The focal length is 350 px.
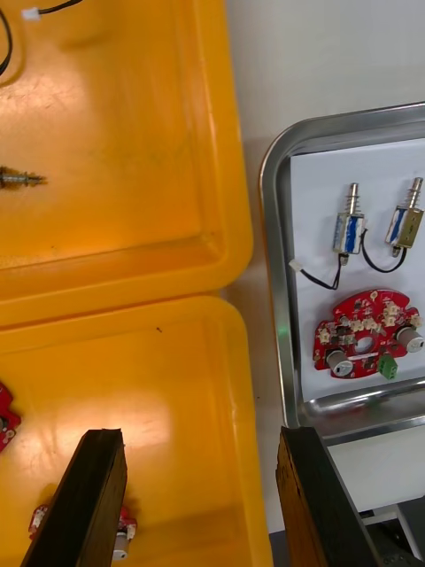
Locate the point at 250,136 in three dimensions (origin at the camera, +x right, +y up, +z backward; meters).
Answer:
(0.032, 0.097, -0.245)

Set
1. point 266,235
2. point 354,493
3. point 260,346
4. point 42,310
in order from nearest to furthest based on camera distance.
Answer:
point 42,310 → point 266,235 → point 260,346 → point 354,493

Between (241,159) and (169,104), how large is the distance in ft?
0.276

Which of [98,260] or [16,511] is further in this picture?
[16,511]

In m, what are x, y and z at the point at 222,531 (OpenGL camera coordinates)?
(0.018, -0.252, -0.338)

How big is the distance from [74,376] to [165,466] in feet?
0.387

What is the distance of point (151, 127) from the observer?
23.4cm

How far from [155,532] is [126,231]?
29.0cm

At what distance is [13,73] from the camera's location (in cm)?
21.6

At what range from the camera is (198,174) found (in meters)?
0.245

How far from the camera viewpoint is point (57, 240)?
247 mm

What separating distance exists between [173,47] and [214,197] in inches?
4.31

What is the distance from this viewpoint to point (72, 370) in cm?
27.4

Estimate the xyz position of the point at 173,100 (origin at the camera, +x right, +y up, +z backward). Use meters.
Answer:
(-0.020, 0.116, -0.231)

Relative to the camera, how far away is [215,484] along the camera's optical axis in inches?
12.68

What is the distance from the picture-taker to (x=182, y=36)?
21.9 centimetres

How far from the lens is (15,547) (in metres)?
0.314

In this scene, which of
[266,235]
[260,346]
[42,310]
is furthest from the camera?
[260,346]

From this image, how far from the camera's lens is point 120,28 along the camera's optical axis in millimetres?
216

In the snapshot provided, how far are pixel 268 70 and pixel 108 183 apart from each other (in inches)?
5.27

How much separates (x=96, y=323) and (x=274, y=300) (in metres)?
0.122

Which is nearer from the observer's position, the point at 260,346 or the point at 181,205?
the point at 181,205

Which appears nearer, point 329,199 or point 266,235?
point 266,235
